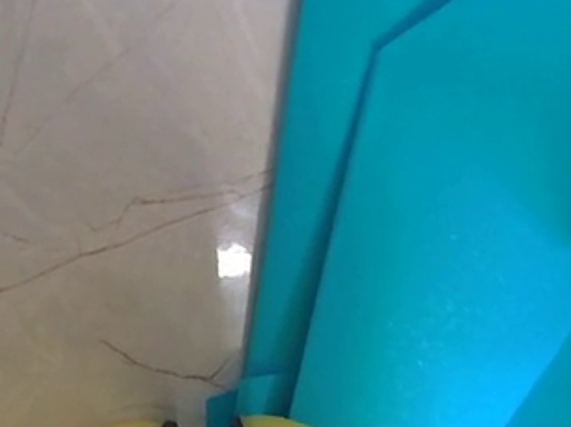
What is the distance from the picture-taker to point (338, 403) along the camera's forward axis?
3.96 inches

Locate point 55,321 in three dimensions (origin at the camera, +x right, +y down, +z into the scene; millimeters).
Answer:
(-25, 12, 77)

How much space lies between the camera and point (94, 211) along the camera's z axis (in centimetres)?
7.4

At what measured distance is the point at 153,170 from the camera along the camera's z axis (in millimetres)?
75

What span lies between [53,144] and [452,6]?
0.045m

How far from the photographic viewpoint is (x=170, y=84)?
72 millimetres

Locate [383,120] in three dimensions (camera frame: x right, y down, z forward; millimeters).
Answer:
(11, -11, 84)

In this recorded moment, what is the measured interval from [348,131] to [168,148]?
2.1 centimetres

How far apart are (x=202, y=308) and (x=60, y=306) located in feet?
0.056

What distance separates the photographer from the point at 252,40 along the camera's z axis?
0.245 ft

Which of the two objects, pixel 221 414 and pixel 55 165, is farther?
pixel 221 414

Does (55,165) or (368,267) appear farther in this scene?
(368,267)

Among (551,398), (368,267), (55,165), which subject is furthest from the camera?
(551,398)

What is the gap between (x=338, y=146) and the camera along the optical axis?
8.3 cm

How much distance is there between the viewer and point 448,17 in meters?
0.082

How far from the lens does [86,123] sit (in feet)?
0.227

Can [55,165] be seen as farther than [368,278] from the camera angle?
No

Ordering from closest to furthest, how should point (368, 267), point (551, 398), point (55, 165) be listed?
1. point (55, 165)
2. point (368, 267)
3. point (551, 398)

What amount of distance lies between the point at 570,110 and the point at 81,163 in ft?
0.200

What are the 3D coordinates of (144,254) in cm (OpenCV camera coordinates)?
(-1.5, 0.4, 7.9)

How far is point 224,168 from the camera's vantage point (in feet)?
0.260

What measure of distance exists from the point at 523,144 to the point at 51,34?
0.194 feet

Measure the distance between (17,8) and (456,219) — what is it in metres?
0.059
